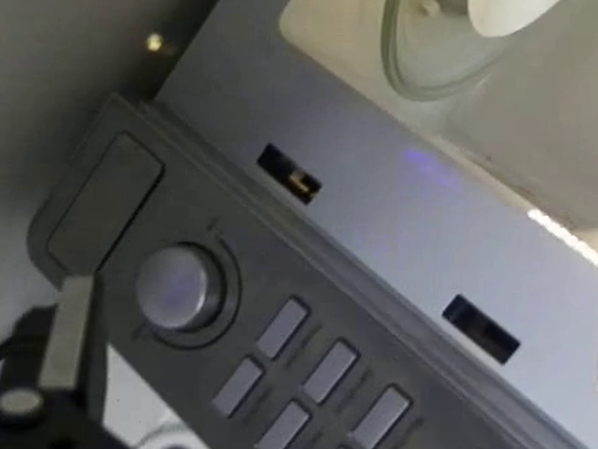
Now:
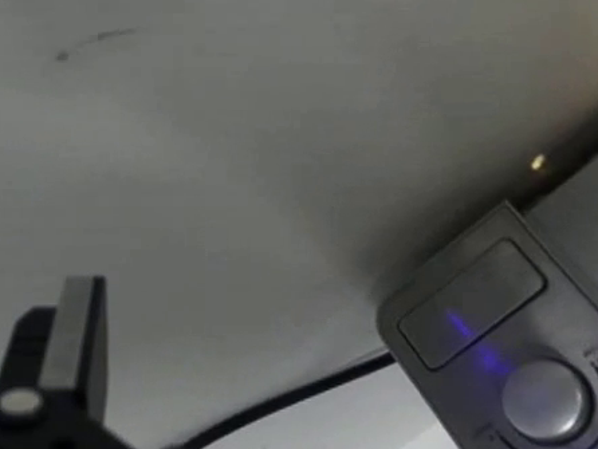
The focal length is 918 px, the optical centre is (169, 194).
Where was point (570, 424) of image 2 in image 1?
[200, 305]
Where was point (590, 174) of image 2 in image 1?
[203, 40]
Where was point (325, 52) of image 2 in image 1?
out of view
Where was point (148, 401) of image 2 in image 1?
out of view
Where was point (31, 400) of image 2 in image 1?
on the gripper
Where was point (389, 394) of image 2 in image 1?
hidden
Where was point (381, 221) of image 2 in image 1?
out of view
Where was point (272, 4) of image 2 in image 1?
out of view
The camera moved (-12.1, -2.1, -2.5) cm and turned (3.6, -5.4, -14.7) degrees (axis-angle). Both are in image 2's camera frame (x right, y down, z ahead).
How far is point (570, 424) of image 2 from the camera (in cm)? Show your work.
Match in image 1: (200, 305)
Lens distortion: small
With the camera's turn undone = (200, 305) rotated by (-3.6, 5.4, 14.7) degrees = (250, 380)
Parallax in x = 250 − 570 = -320 px
Pixels from centre = 250 − 169 = 81 px
Depth = (focal length × move right − pixels from centre × move ahead) / parallax = (918 × (-12.1) − 81 × (-2.5)) / (-320) = (-11107.8 − (-202.5)) / (-320) = -10905.3 / (-320) = 34.1 cm
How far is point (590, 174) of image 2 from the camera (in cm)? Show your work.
Match in image 1: (203, 40)
Lens distortion: small
With the camera's turn undone = (203, 40) rotated by (-3.6, 5.4, 14.7) degrees = (319, 122)
Parallax in x = 319 − 590 = -271 px
Pixels from centre = 319 − 169 = 150 px
Depth = (focal length × move right − pixels from centre × move ahead) / parallax = (918 × (-12.1) − 150 × (-2.5)) / (-271) = (-11107.8 − (-375)) / (-271) = -10732.8 / (-271) = 39.6 cm
